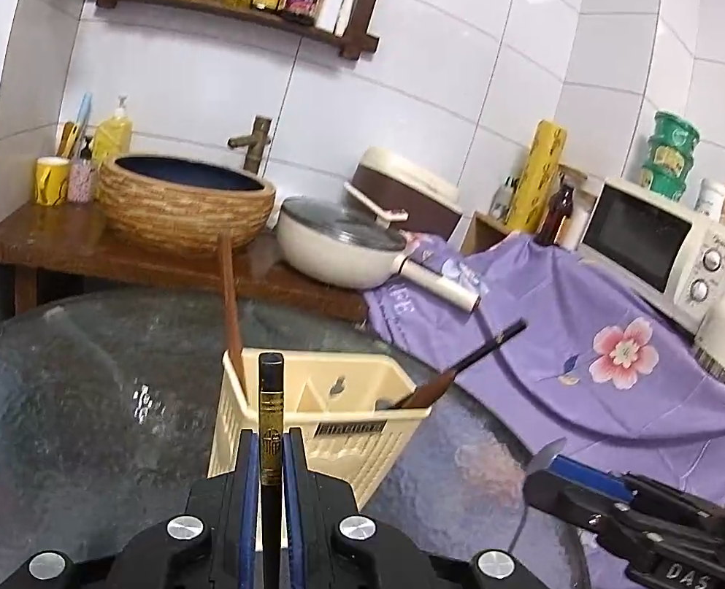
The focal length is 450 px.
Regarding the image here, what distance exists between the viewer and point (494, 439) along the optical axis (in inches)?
24.12

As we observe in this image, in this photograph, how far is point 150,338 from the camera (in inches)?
21.24

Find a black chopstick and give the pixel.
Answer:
(267, 492)

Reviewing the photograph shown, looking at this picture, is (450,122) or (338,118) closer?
(338,118)

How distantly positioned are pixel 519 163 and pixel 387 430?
135.0 cm

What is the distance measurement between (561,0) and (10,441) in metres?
1.806

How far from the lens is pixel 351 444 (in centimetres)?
29.5

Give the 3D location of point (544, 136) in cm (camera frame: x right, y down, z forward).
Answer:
(56.5, -47.2, 122.1)

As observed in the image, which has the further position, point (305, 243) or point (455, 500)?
point (305, 243)

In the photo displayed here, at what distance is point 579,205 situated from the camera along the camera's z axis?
115.8cm

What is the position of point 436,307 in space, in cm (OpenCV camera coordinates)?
(15.6, 2.6, 93.6)

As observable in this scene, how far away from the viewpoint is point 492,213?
1.434 meters

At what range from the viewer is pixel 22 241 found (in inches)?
25.53

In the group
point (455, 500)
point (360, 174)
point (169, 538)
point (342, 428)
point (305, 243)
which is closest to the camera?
point (169, 538)

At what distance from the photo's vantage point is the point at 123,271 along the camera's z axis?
0.716m

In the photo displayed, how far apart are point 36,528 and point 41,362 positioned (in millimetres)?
231

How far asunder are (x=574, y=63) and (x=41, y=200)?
65.91 inches

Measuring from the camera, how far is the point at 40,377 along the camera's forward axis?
0.386 metres
